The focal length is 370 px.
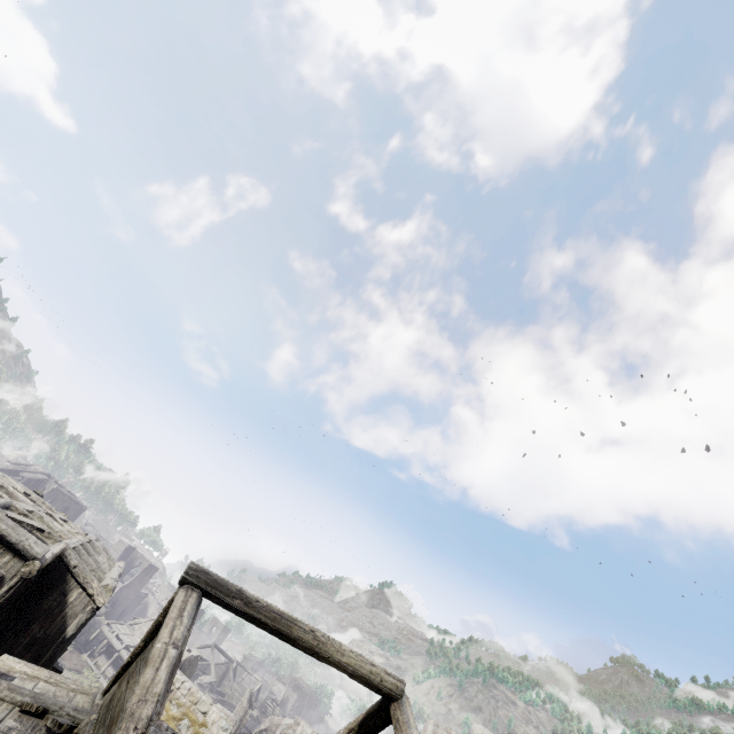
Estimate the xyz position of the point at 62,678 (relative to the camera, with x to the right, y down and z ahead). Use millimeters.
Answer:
(-7253, 7417, 8742)

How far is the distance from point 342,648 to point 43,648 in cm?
1111

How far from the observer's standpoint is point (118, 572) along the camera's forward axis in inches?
646

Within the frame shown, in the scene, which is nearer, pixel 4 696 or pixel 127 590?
pixel 4 696

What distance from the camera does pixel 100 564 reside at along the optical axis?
16375 millimetres

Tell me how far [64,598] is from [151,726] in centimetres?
1170

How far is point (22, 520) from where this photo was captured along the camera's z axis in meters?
11.9

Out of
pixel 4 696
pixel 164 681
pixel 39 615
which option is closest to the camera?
pixel 164 681

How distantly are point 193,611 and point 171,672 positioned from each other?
1.23 metres

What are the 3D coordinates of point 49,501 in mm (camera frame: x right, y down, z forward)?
(-42825, 18199, 49562)

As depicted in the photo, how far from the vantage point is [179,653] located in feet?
18.2

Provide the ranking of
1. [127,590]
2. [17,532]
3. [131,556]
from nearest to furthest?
1. [17,532]
2. [127,590]
3. [131,556]

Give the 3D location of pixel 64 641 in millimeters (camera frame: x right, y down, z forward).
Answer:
(-9817, 8923, 11922)

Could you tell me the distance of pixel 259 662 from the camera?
229 ft

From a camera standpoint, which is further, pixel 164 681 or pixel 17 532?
pixel 17 532

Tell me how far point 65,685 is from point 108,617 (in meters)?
63.9

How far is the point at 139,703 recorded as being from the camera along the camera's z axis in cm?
450

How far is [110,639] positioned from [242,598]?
4538 centimetres

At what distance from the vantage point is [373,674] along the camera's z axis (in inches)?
292

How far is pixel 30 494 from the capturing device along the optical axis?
624 inches

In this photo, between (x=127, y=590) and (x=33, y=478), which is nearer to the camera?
(x=33, y=478)

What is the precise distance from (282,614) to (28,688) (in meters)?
5.55

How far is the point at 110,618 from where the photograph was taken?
55.8 meters
